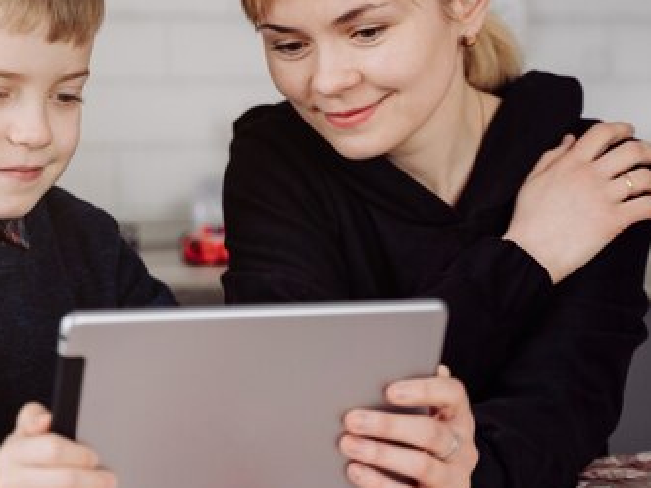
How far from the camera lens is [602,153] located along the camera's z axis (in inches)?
63.4

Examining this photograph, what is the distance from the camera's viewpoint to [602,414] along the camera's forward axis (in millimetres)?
1444

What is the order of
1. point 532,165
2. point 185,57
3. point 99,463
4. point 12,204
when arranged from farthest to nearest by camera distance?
1. point 185,57
2. point 532,165
3. point 12,204
4. point 99,463

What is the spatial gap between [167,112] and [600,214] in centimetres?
114

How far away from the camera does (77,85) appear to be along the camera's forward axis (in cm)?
133

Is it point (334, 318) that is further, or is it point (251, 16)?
point (251, 16)

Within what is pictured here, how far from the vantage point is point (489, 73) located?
169 centimetres

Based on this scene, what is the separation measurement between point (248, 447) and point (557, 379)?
52 cm

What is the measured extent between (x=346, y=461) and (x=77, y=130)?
1.51 ft

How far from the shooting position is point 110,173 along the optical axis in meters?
2.48

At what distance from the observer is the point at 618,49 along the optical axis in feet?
9.22

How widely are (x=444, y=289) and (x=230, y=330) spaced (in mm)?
569

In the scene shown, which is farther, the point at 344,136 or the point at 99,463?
the point at 344,136

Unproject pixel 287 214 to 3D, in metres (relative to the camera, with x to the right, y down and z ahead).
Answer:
(-0.04, -0.03, 1.57)

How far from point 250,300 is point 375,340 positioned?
551 millimetres

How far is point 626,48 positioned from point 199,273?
3.46 feet

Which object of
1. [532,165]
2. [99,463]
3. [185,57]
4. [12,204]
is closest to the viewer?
[99,463]

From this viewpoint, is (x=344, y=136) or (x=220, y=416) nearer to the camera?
(x=220, y=416)

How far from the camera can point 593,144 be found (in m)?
1.60

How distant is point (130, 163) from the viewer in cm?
250

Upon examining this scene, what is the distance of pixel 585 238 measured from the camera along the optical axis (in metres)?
1.49

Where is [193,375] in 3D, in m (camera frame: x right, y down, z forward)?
(-0.08, 0.08, 0.94)

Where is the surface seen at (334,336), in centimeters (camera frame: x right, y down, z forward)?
(1, 5, 97)
